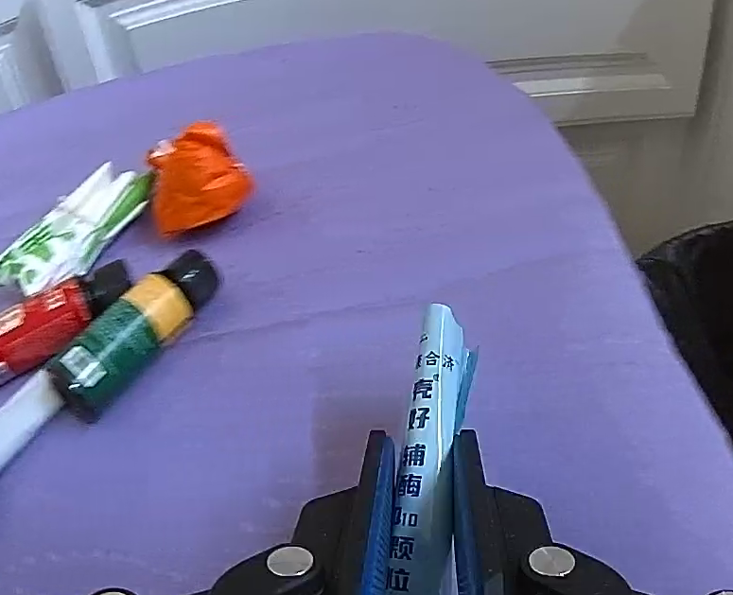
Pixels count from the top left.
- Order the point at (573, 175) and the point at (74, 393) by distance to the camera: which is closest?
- the point at (74, 393)
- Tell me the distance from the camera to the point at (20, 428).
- around 164 mm
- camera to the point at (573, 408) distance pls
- around 152 mm
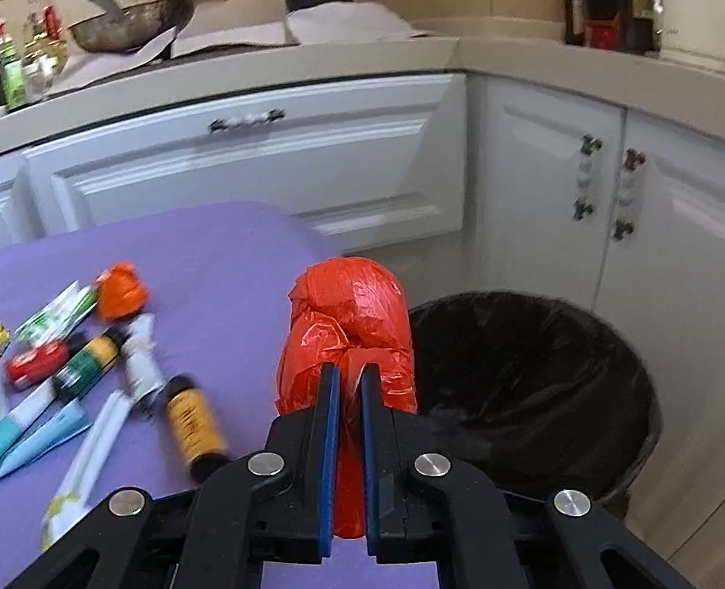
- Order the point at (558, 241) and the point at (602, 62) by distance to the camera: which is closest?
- the point at (602, 62)
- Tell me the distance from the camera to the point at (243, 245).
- around 422 mm
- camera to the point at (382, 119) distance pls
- around 723 mm
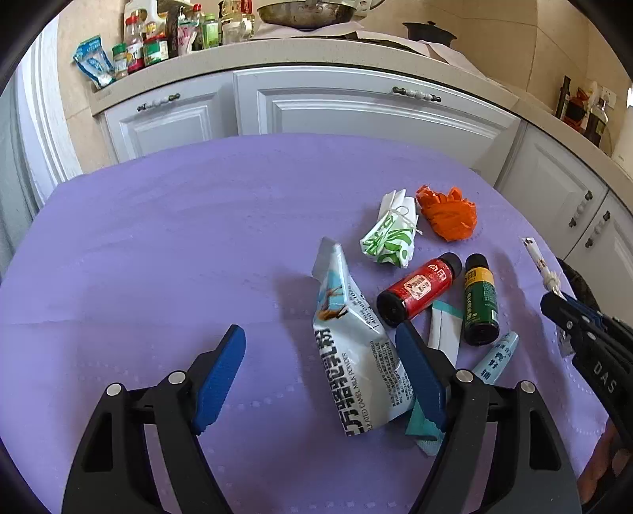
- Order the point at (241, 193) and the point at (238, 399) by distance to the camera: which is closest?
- the point at (238, 399)
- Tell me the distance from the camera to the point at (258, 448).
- around 88 mm
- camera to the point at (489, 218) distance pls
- around 218 mm
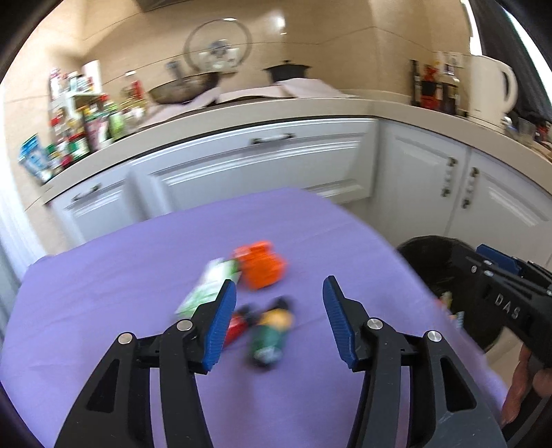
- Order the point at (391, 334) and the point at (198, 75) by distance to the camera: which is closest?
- the point at (391, 334)
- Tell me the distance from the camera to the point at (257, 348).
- around 147 mm
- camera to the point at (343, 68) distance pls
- around 792 mm
